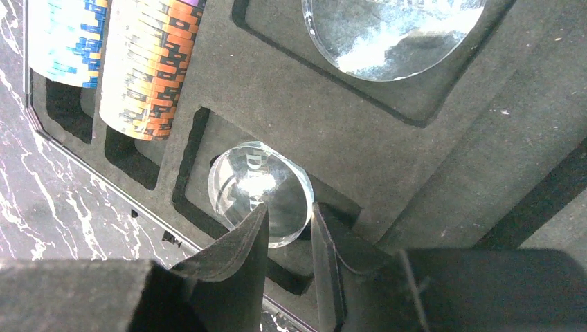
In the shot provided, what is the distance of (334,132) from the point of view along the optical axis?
0.123 m

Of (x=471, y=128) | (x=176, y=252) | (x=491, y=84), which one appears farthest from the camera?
(x=176, y=252)

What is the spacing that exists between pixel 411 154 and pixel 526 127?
1.89 inches

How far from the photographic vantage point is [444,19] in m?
0.104

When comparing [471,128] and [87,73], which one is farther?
[87,73]

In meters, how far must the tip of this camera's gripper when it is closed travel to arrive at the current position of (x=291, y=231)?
0.013

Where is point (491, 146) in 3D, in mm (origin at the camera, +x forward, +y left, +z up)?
(123, -82, 9)

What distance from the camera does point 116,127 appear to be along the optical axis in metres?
0.143

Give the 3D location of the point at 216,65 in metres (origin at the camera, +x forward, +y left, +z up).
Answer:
(0.132, 0.034, 0.046)

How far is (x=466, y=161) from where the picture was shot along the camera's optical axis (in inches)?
5.06

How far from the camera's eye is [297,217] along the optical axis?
15.1cm

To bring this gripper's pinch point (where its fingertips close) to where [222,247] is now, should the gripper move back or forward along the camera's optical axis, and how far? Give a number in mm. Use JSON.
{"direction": "back", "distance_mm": 60}

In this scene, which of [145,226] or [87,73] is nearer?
[87,73]

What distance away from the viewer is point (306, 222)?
5.93 inches

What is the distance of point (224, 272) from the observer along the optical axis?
0.064m

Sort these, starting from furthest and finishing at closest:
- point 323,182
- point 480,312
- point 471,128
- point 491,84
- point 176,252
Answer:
1. point 176,252
2. point 323,182
3. point 471,128
4. point 491,84
5. point 480,312

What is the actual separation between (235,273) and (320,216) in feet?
0.190

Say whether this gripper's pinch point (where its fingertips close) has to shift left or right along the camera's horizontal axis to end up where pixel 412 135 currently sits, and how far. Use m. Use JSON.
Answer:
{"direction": "right", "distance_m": 0.047}

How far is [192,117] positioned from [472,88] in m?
0.119

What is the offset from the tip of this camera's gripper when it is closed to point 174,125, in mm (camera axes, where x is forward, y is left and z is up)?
(3, 59, 41)

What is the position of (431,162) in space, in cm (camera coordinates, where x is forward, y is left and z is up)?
(11.3, -5.2, 0.3)

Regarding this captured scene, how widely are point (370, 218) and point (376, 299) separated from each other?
0.085 m

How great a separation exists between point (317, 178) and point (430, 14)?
7.5cm

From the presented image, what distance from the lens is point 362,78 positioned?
118 millimetres

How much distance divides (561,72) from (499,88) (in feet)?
0.105

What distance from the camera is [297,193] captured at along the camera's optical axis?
0.481 ft

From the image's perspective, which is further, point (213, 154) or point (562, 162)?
point (213, 154)
